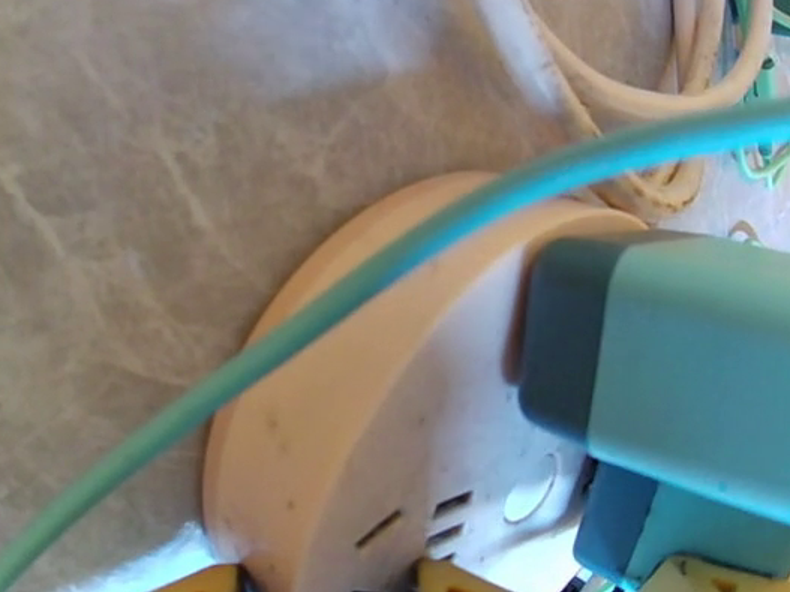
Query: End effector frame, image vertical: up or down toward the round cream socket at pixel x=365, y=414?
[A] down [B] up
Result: [B] up
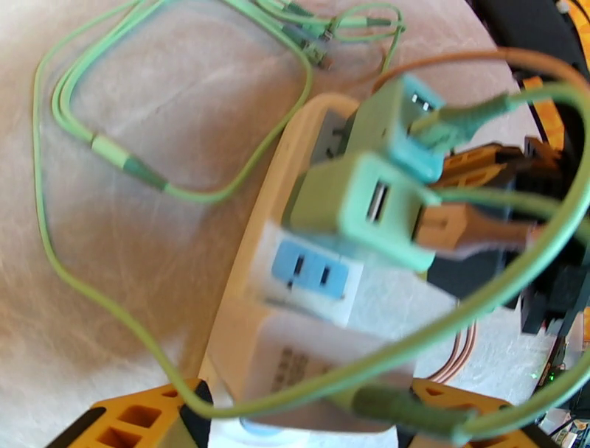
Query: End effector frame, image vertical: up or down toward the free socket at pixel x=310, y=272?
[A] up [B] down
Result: [A] up
